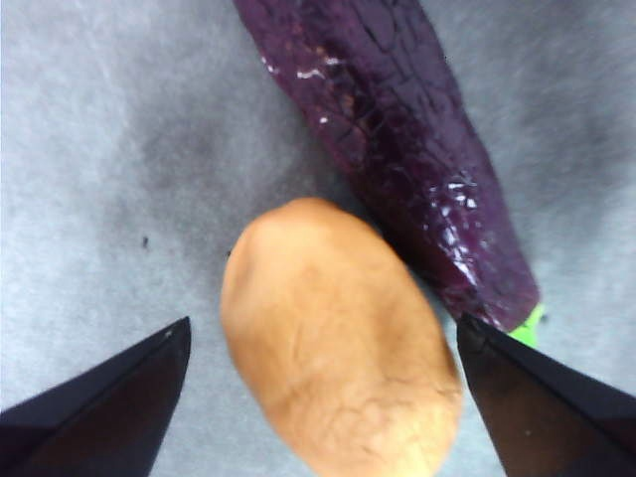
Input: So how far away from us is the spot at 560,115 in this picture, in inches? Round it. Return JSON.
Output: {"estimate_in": 6}
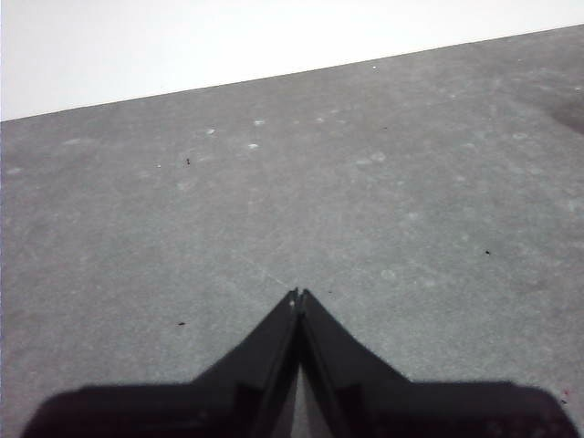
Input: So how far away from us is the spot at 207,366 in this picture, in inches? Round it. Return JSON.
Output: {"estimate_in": 10}
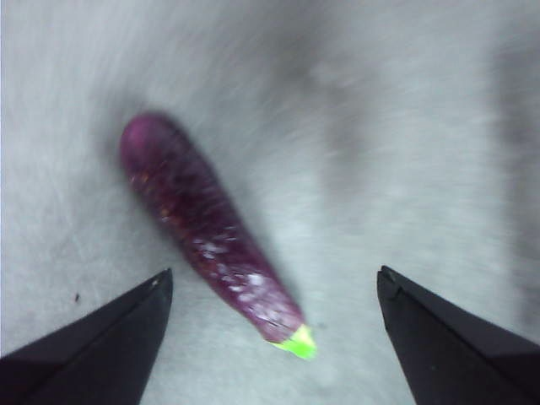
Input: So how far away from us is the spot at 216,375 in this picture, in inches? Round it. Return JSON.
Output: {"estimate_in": 9}
